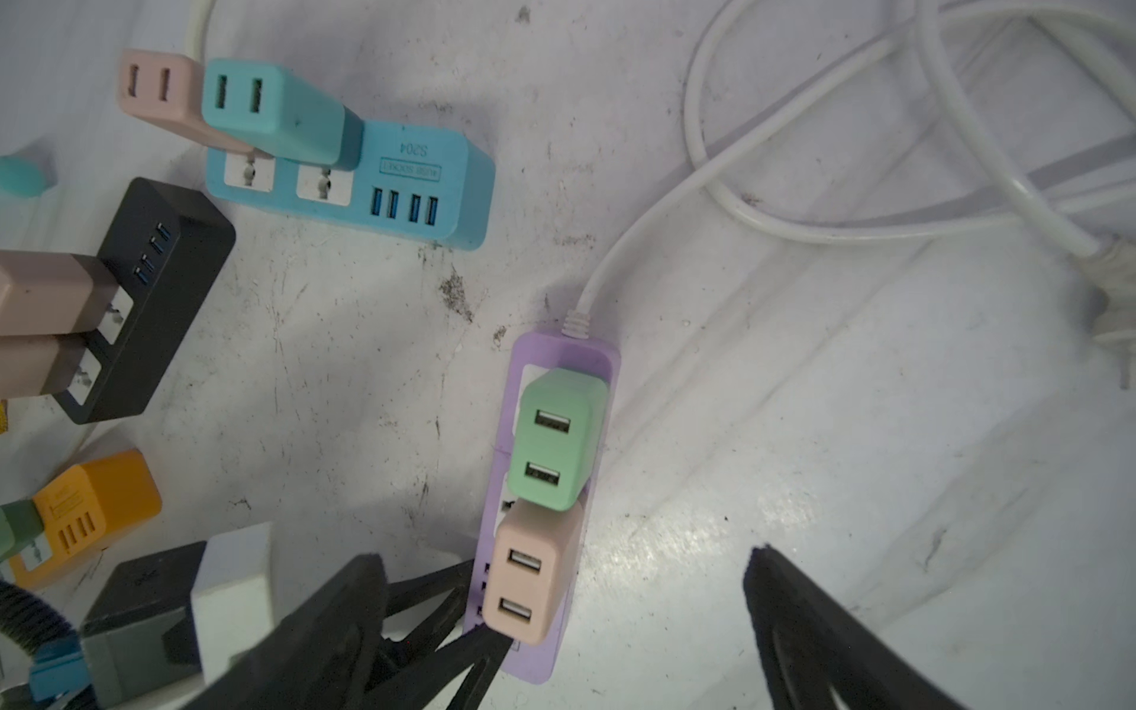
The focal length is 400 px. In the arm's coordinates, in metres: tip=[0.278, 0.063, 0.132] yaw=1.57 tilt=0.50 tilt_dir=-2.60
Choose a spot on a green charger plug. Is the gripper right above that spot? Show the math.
Green charger plug: pixel (557, 448)
Spot straight below the gripper: (618, 436)
Offset right in the picture ≈ -0.015 m
Offset up in the picture ≈ 0.012 m (measured parallel to the ground, though from here the point appears below the landing spot)
Picture right, in the arm's axes = (cos(yaw), sin(yaw)) = (cos(1.57), sin(1.57)) = (0.001, 1.000)
Picture up, in the arm's axes = (-sin(yaw), cos(yaw)) = (-1.000, 0.001)
Move = offset right × picture right + offset up × picture up = -0.015 × (0.001, 1.000) + 0.012 × (-1.000, 0.001) = (-0.012, -0.015) m
Goal = tip + move = (0.278, 0.063) + (-0.012, -0.015) = (0.266, 0.048) m
Length of the move = √((-0.012)² + (-0.015)²) = 0.019 m
Lined up (within 0.02 m)? 0.019 < 0.02, so yes
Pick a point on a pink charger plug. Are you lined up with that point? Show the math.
Pink charger plug: pixel (531, 574)
Spot straight below the gripper: (618, 436)
Offset right in the picture ≈ -0.023 m
Offset up in the picture ≈ -0.032 m
Picture right, in the arm's axes = (cos(yaw), sin(yaw)) = (cos(1.57), sin(1.57)) = (0.001, 1.000)
Picture up, in the arm's axes = (-sin(yaw), cos(yaw)) = (-1.000, 0.001)
Move = offset right × picture right + offset up × picture up = -0.023 × (0.001, 1.000) + (-0.032) × (-1.000, 0.001) = (0.032, -0.023) m
Goal = tip + move = (0.278, 0.063) + (0.032, -0.023) = (0.310, 0.040) m
Length of the move = √(0.032² + (-0.023)²) = 0.039 m
Lined up (within 0.02 m)? 0.039 ≥ 0.02, so no
